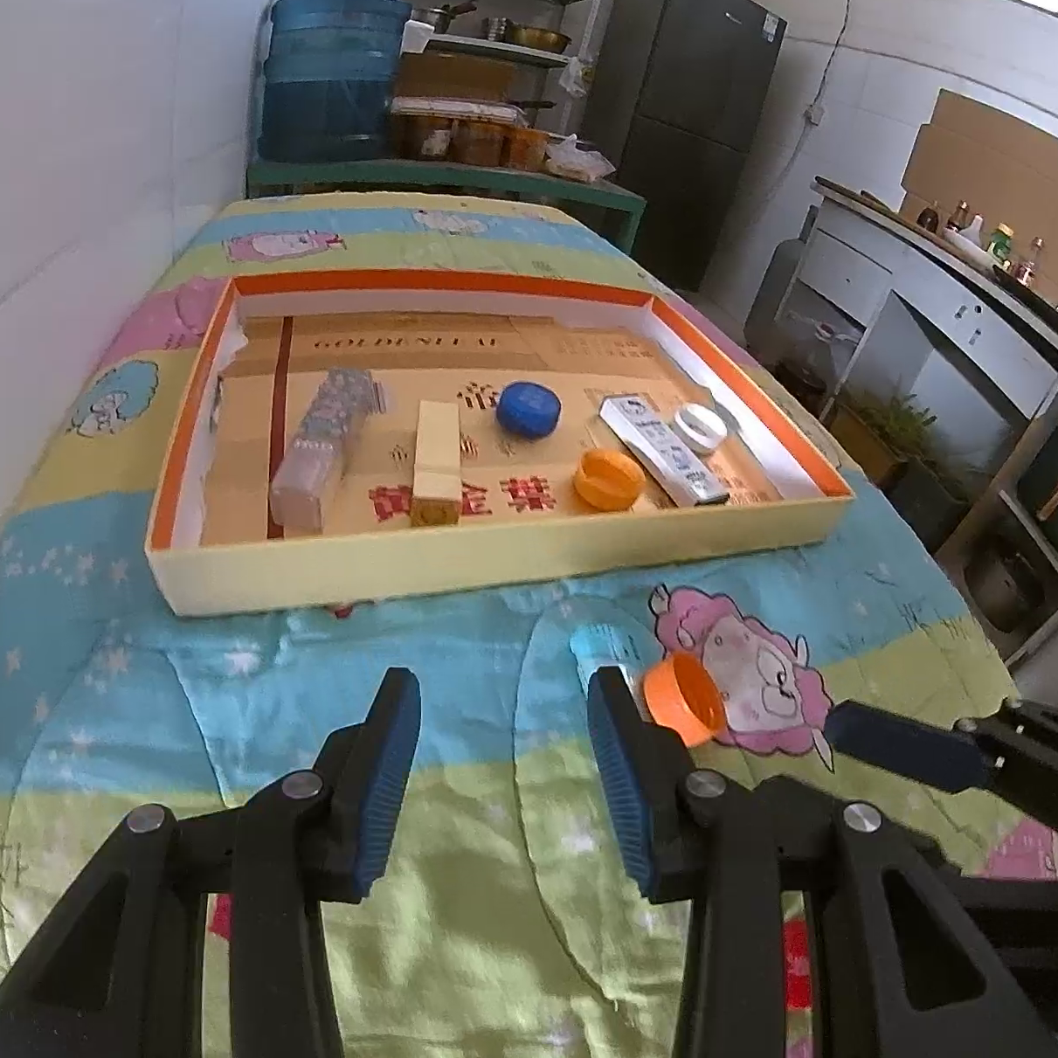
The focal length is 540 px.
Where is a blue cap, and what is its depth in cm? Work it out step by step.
Pixel: (530, 407)
Edges: (498, 402), (558, 417)
Size in the image = sqrt((558 - 498)^2 + (417 - 402)^2) = 62 px
Physical size: about 2.9 cm
Distance = focal length * physical size / size in the image = 540 * 2.9 / 62 = 25.3 cm
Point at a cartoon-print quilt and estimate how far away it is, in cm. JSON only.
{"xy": [506, 940], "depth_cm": 11.0}
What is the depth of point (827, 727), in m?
0.146
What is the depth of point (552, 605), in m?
0.188
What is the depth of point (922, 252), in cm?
82.6
